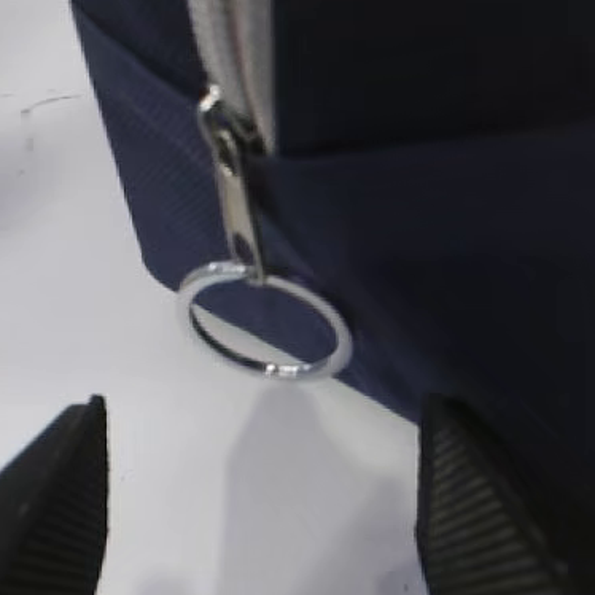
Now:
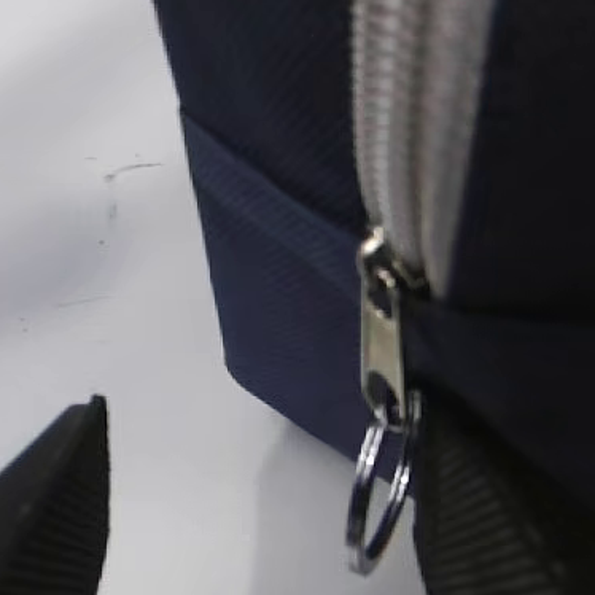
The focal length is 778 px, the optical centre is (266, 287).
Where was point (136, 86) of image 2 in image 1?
[45, 24]
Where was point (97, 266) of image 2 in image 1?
[18, 195]
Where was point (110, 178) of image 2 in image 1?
[26, 113]
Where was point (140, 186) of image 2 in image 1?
[55, 118]
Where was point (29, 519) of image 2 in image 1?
on the gripper
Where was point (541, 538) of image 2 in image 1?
on the gripper
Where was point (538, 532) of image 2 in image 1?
on the gripper
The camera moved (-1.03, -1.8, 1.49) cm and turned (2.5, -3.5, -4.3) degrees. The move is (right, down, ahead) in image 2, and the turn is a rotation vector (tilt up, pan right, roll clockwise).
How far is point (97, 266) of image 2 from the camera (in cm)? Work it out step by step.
Same point in image 1: (18, 195)
Lens distortion: small
Without the rotation = (18, 195) rotated by (-2.5, 3.5, 4.3) degrees = (77, 214)
Shift in y = 214 − 266 = -52 px
Pixels from centre = 214 − 287 = -73 px
Depth = (focal length × move down − pixels from centre × move ahead) / shift = (778 × (-1.8) − (-73) × 1.49) / (-52) = (-1400.4 − (-108.77)) / (-52) = -1291.63 / (-52) = 24.8 cm
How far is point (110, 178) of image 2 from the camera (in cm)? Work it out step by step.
Same point in image 1: (26, 113)
Lens distortion: small
Without the rotation = (26, 113) rotated by (-2.5, 3.5, 4.3) degrees = (91, 136)
Shift in y = 136 − 178 = -42 px
Pixels from centre = 136 − 287 = -151 px
Depth = (focal length × move down − pixels from centre × move ahead) / shift = (778 × (-1.8) − (-151) × 1.49) / (-42) = (-1400.4 − (-224.99)) / (-42) = -1175.41 / (-42) = 28.0 cm
